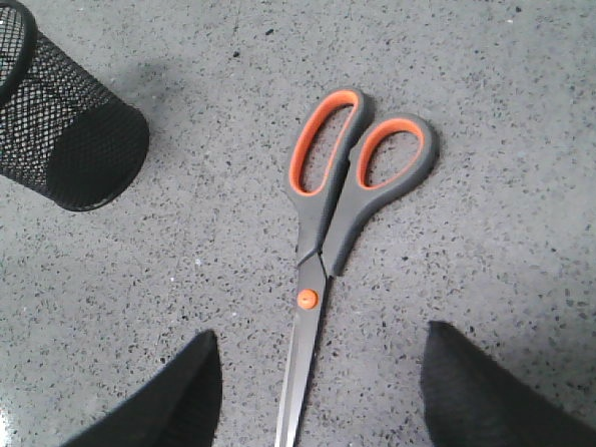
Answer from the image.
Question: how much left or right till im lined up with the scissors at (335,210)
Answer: Estimate: 0.7 cm to the right.

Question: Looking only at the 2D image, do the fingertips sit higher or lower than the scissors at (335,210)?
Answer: In the 2D image, the fingertips appear lower than the scissors at (335,210).

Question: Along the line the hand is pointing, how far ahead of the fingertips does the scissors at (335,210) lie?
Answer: About 14.4 cm along the axis.

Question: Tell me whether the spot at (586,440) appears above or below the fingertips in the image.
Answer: The spot at (586,440) appears below the fingertips in the image.

